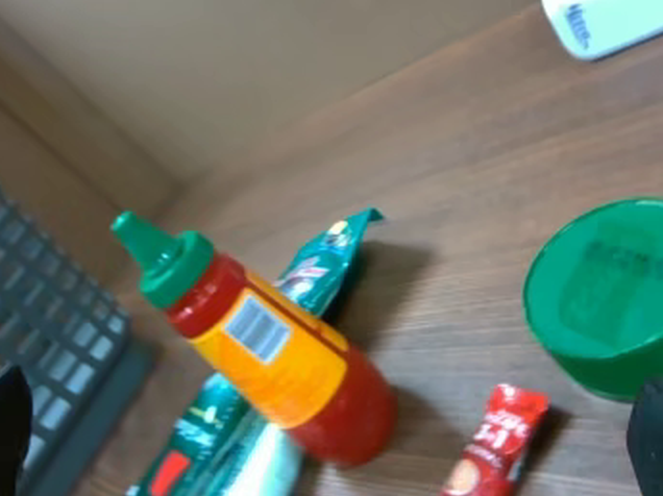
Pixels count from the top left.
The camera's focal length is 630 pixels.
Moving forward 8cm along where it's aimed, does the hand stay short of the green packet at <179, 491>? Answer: yes
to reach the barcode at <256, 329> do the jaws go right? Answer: no
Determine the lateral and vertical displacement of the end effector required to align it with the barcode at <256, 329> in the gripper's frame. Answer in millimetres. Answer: The sideways and vertical offset from the gripper's axis to the barcode at <256, 329> is 37mm to the left and 122mm down.
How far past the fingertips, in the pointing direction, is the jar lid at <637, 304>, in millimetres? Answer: In the gripper's forward direction, the gap from the tips to the jar lid at <637, 304> measures 84mm.
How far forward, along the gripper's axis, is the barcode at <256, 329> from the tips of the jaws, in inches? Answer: Projected onto the approach axis, the distance from the fingertips to the barcode at <256, 329> comes to 6.7in.
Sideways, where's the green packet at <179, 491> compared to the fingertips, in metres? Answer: Relative to the jaws, the side-to-side position of the green packet at <179, 491> is 0.091m to the left.
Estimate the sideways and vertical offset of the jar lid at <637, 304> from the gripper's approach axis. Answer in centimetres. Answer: In the end effector's frame, pointing the fingers straight at the jar lid at <637, 304> calls for a shift of 9.2cm to the right and 4.3cm down.
